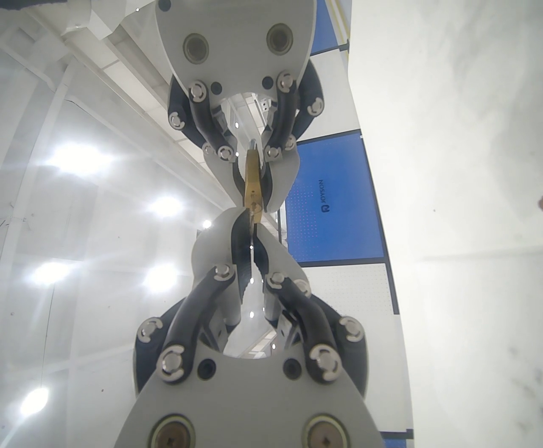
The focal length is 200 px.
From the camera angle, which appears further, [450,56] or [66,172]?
[66,172]

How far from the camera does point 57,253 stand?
3.361 metres

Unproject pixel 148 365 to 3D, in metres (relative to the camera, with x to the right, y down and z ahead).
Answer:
(-0.035, 0.045, 0.064)

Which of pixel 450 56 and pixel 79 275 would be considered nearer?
pixel 450 56

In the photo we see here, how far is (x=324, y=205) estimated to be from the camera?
2.196 metres

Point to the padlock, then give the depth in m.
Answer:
(252, 177), 0.124 m

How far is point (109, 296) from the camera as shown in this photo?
154.24 inches

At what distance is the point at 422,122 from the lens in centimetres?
24.9

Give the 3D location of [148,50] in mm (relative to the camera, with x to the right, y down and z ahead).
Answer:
(-2223, -3622, 3916)

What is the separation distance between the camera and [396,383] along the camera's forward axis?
1666 millimetres

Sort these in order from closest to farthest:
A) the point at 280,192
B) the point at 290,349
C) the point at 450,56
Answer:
the point at 290,349 < the point at 280,192 < the point at 450,56

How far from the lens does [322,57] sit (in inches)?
106.49

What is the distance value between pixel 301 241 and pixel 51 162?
4.380 meters

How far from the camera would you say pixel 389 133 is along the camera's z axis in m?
0.358

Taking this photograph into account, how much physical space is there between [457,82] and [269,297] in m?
0.265

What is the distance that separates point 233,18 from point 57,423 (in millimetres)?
6009

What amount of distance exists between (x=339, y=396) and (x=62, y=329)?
512.4 centimetres

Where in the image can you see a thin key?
[254,218]

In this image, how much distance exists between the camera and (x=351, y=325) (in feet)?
0.242
